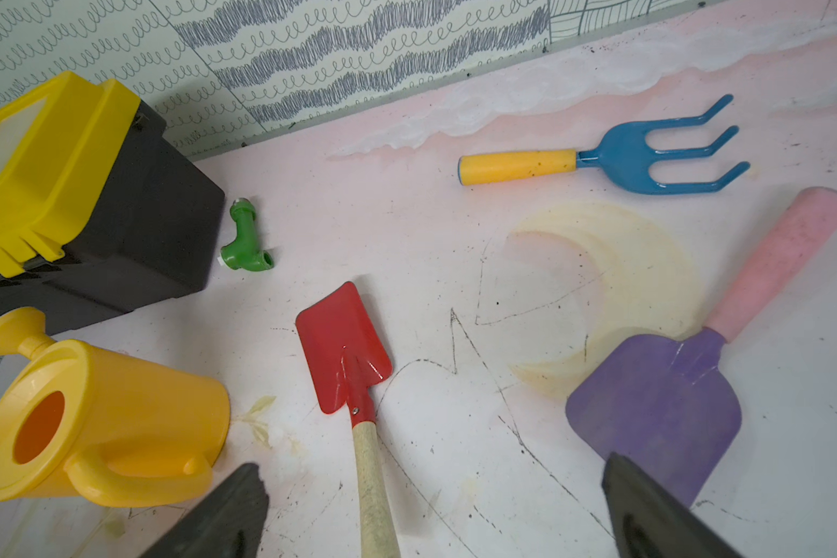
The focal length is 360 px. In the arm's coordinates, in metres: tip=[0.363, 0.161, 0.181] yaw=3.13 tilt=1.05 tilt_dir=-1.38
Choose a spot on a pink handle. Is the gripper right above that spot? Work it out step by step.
Pink handle: at (819, 209)
Going straight down, the gripper lands at: (517, 500)
Error right in the picture ≈ 0.195 m
Error up in the picture ≈ 0.136 m
Picture right, in the arm's axes = (cos(yaw), sin(yaw)) = (cos(3.13), sin(3.13)) = (-1.000, 0.012)
Picture up, in the arm's axes = (-sin(yaw), cos(yaw)) = (-0.012, -1.000)
Move = error right × picture right + error up × picture up = 0.195 × (-1.000, 0.012) + 0.136 × (-0.012, -1.000) = (-0.197, -0.134) m
Goal = tip + move = (0.363, 0.161) + (-0.197, -0.134) = (0.166, 0.027) m
Length of the move = √((-0.197)² + (-0.134)²) = 0.238 m
Lined up (within 0.02 m)? 0.238 ≥ 0.02, so no
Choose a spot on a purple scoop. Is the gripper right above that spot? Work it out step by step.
Purple scoop: at (655, 408)
Going straight down, the gripper lands at: (517, 500)
Error right in the picture ≈ 0.088 m
Error up in the picture ≈ 0.045 m
Picture right, in the arm's axes = (cos(yaw), sin(yaw)) = (cos(3.13), sin(3.13)) = (-1.000, 0.012)
Picture up, in the arm's axes = (-sin(yaw), cos(yaw)) = (-0.012, -1.000)
Move = error right × picture right + error up × picture up = 0.088 × (-1.000, 0.012) + 0.045 × (-0.012, -1.000) = (-0.089, -0.044) m
Goal = tip + move = (0.363, 0.161) + (-0.089, -0.044) = (0.274, 0.117) m
Length of the move = √((-0.089)² + (-0.044)²) = 0.099 m
Lined up (within 0.02 m)? 0.099 ≥ 0.02, so no
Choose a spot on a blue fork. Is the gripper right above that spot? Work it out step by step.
Blue fork: at (626, 157)
Going straight down, the gripper lands at: (517, 500)
Error right in the picture ≈ 0.116 m
Error up in the picture ≈ 0.225 m
Picture right, in the arm's axes = (cos(yaw), sin(yaw)) = (cos(3.13), sin(3.13)) = (-1.000, 0.012)
Picture up, in the arm's axes = (-sin(yaw), cos(yaw)) = (-0.012, -1.000)
Move = error right × picture right + error up × picture up = 0.116 × (-1.000, 0.012) + 0.225 × (-0.012, -1.000) = (-0.119, -0.224) m
Goal = tip + move = (0.363, 0.161) + (-0.119, -0.224) = (0.244, -0.063) m
Length of the move = √((-0.119)² + (-0.224)²) = 0.254 m
Lined up (within 0.02 m)? 0.254 ≥ 0.02, so no
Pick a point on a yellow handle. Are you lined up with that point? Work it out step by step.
Yellow handle: at (483, 169)
Going straight down, the gripper lands at: (517, 500)
Error right in the picture ≈ 0.002 m
Error up in the picture ≈ 0.240 m
Picture right, in the arm's axes = (cos(yaw), sin(yaw)) = (cos(3.13), sin(3.13)) = (-1.000, 0.012)
Picture up, in the arm's axes = (-sin(yaw), cos(yaw)) = (-0.012, -1.000)
Move = error right × picture right + error up × picture up = 0.002 × (-1.000, 0.012) + 0.240 × (-0.012, -1.000) = (-0.005, -0.240) m
Goal = tip + move = (0.363, 0.161) + (-0.005, -0.240) = (0.358, -0.079) m
Length of the move = √((-0.005)² + (-0.240)²) = 0.240 m
Lined up (within 0.02 m)? 0.240 ≥ 0.02, so no
